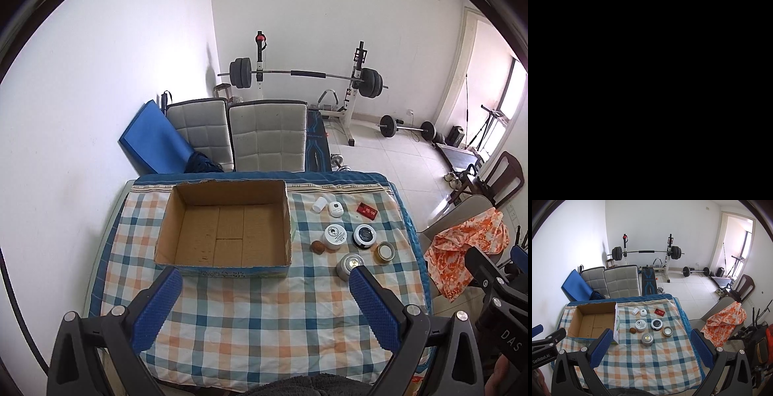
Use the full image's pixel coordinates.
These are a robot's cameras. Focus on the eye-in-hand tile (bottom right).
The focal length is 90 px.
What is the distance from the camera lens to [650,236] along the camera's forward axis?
181.5 cm

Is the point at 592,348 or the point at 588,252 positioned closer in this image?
the point at 592,348

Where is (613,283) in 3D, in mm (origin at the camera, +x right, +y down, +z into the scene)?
(-445, -226, 1002)

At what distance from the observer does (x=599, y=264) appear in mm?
1540

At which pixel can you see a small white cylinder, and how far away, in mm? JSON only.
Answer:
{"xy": [635, 311], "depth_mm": 642}

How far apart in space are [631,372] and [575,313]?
54.1cm

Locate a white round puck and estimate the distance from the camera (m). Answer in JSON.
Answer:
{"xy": [643, 312], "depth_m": 0.636}

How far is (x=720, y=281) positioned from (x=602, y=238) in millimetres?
3402

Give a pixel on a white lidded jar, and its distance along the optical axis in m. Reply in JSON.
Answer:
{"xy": [640, 325], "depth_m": 0.556}

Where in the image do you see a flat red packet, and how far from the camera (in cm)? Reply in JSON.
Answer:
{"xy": [659, 312], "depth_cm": 64.9}

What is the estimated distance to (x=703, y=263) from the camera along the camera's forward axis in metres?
2.407

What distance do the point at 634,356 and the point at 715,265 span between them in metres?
3.256

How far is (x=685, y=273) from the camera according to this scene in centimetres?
231.9

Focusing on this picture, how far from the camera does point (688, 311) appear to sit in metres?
1.594

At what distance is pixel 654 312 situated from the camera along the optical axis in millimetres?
655

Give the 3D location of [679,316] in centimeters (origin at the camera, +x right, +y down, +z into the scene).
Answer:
(19.6, 9.7, 61.8)

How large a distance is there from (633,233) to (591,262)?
1.211 metres

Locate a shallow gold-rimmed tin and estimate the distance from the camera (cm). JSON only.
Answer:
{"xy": [667, 331], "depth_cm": 54.7}

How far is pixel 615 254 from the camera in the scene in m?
1.608

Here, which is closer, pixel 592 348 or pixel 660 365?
pixel 592 348

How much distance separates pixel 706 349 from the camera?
0.233 ft

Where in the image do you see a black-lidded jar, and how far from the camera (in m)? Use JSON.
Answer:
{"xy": [656, 324], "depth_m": 0.574}

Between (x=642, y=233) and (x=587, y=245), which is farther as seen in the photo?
(x=642, y=233)
